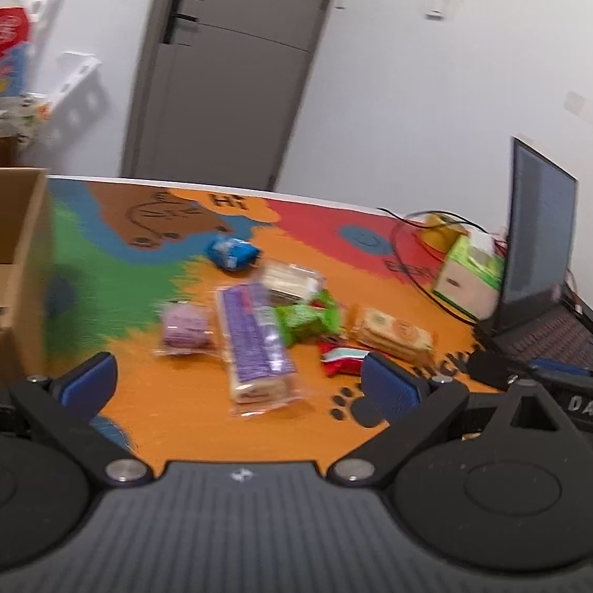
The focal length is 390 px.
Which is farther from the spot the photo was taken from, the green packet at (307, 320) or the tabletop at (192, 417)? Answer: I'd go with the green packet.
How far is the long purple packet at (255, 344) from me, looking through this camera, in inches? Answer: The long purple packet at (255, 344) sits about 11in away.
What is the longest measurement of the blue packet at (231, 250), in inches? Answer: I'd guess 2in.
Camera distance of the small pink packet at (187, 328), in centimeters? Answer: It's about 29cm away.
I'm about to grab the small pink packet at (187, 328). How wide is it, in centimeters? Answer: Looks like 4cm.
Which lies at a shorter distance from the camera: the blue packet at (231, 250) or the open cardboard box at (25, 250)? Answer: It looks like the open cardboard box is nearer.
